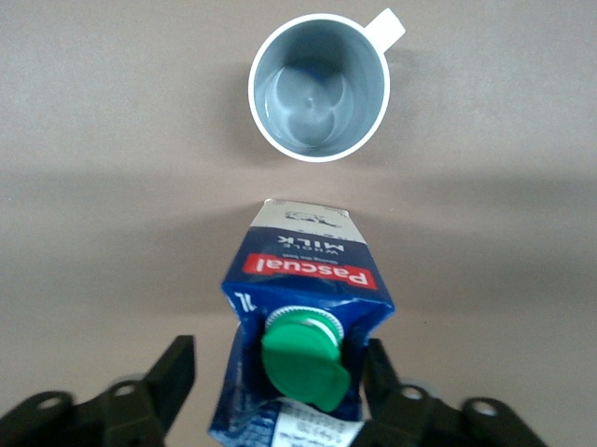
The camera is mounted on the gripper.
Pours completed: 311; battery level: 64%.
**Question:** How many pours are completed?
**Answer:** 311 pours are completed.

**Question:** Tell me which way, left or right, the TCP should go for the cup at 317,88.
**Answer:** right

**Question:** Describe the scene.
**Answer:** A blue Pascual whole milk carton with a green cap is between two black gripper fingers. Beyond it, a white mug with a handle sits on a plain greyish-beige surface.

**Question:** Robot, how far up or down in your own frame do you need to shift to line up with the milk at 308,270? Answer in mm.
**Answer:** 43 millimeters up

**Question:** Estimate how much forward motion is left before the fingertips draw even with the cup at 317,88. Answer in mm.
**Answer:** 146 millimeters

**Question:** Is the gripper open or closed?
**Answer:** Open, with its fingers apart.

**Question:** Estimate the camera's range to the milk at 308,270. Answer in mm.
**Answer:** 162 millimeters

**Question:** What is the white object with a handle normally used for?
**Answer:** It is normally used for holding drinks.

